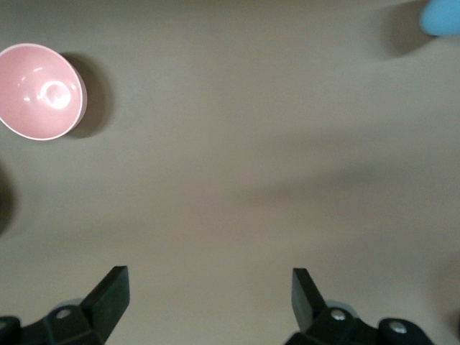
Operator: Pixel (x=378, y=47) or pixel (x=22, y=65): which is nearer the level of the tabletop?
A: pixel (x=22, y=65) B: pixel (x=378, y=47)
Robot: B: pixel (x=378, y=47)
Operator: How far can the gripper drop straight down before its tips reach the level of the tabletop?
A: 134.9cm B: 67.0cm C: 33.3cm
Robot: C: 33.3cm
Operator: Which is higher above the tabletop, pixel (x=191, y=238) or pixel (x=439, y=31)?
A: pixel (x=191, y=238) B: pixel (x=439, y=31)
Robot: B: pixel (x=439, y=31)
